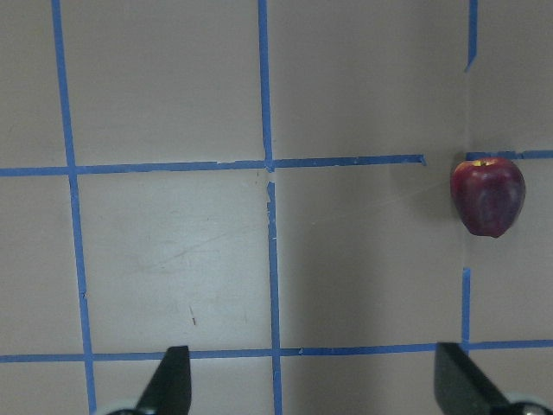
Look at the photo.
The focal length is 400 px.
### At what distance from the camera does the spot at (x=357, y=50) appear? In mm, please. Roughly is fine. Leave out the unit.
466

### At what distance from the camera does the spot at (x=90, y=281) appear? In mm, please. Roughly is fine. Leave out the unit.
500

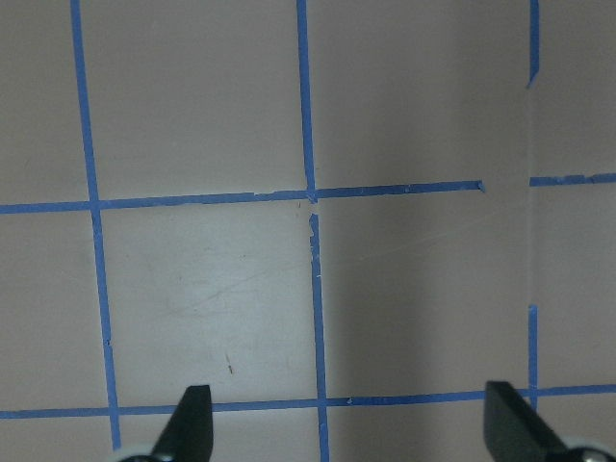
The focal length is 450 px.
### At what distance from the camera does the spot at (x=251, y=232) appear? In mm, please. Roughly is fine. Leave out the unit.
491

### At what distance from the camera does the spot at (x=8, y=107) appear? In mm, please. Roughly is fine. Leave out the unit.
479

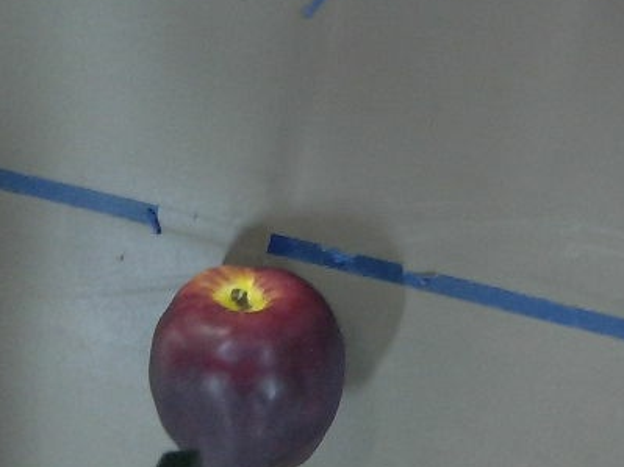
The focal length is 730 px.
### At what distance from the camera does the spot at (x=60, y=172) appear? In mm, please. Roughly is fine. Leave out the unit.
328

### At what distance from the camera does the spot at (x=518, y=111) appear? In mm, please. Roughly is fine. Leave out the unit.
283

